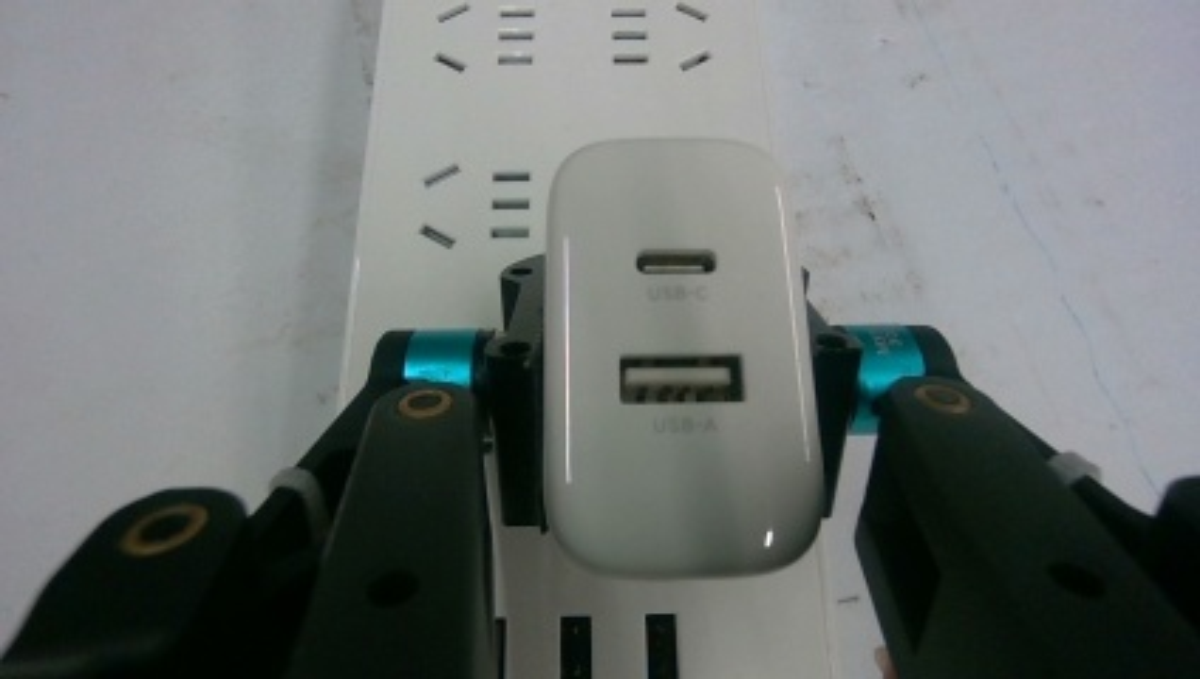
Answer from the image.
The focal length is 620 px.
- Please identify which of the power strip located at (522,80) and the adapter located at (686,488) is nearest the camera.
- I'd say the adapter.
